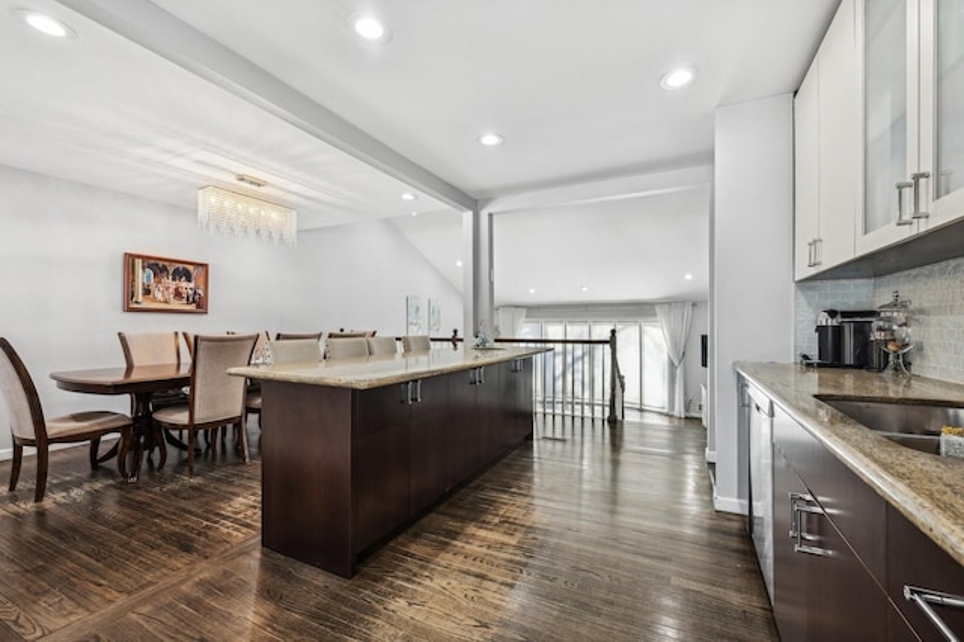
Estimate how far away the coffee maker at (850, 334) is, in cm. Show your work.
Opposite edges: (816, 317), (878, 317)
True span ~ 31.3 cm
Apparent span = 878 - 816 = 62 px
Focal length ~ 420 px
Distance from the camera = focal length * true span / apparent span = 420 * 31.3 / 62 = 212.0 cm
